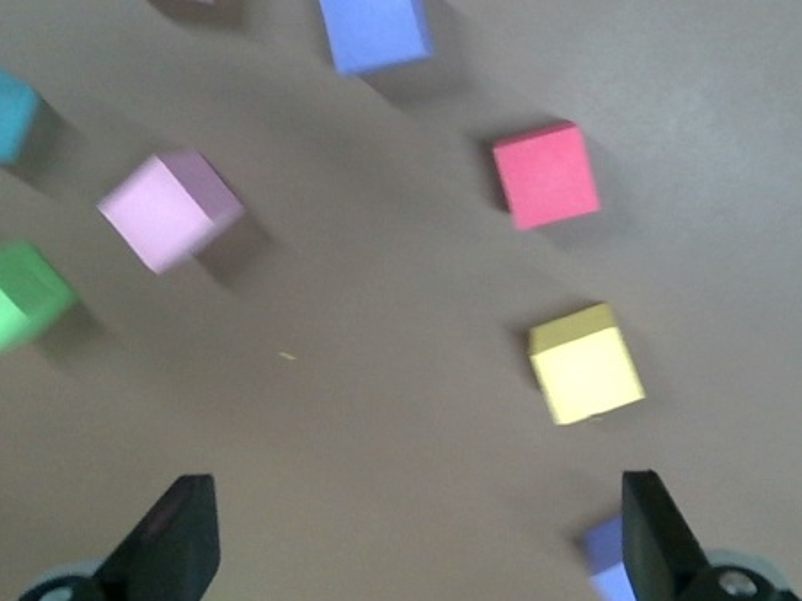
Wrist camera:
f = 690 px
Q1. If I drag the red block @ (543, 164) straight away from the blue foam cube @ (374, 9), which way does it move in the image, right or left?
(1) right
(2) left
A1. 1

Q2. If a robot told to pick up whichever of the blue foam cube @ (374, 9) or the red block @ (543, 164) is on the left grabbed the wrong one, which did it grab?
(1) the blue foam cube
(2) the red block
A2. 2

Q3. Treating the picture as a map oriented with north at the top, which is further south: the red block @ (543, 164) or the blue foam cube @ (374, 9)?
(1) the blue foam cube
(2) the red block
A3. 2

